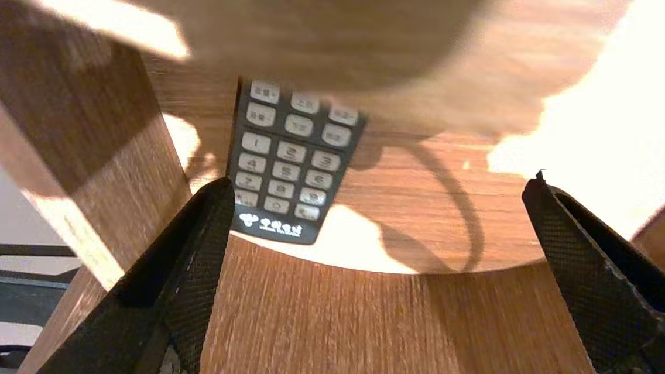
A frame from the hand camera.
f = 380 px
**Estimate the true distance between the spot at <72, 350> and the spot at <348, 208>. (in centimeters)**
It's about 15.4 centimetres.

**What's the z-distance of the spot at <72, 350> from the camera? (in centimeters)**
I'd say 6.2 centimetres.

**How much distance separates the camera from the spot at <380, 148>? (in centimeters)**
Depth: 17.3 centimetres.

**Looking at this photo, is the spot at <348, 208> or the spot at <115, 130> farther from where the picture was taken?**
The spot at <348, 208> is further.

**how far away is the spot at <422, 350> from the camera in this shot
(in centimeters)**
It's about 21.7 centimetres away.

